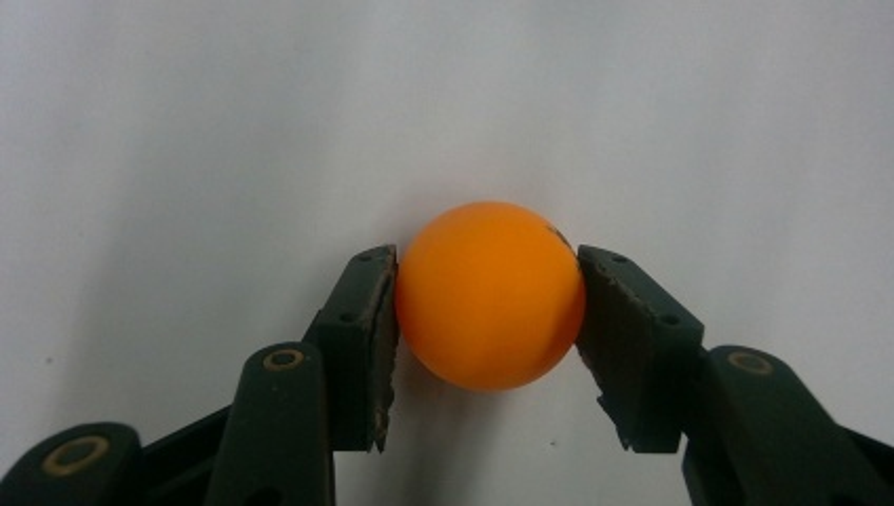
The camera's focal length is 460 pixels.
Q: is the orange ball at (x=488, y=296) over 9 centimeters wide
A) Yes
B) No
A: B) No
